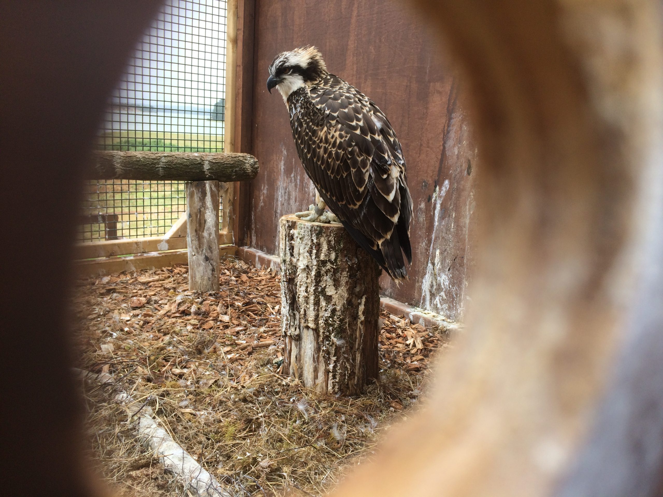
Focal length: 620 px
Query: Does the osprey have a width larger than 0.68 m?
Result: No
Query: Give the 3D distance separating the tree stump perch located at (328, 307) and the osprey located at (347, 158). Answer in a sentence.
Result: From the tree stump perch located at (328, 307) to the osprey located at (347, 158) it is 0.35 m.
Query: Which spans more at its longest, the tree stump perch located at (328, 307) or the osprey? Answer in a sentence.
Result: Physically, out of the osprey and the tree stump perch located at (328, 307), the larger is the osprey.
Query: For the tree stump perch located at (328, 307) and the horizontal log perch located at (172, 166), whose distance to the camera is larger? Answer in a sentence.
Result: Looking at the tree stump perch located at (328, 307) and the horizontal log perch located at (172, 166), the one further back is the horizontal log perch.
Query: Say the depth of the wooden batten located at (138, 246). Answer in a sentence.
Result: The camera's distance to the wooden batten located at (138, 246) comes out to 2.23 m.
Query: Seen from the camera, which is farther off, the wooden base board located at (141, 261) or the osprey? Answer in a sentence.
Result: Of the wooden base board located at (141, 261) and the osprey, the more remote from the camera is the wooden base board.
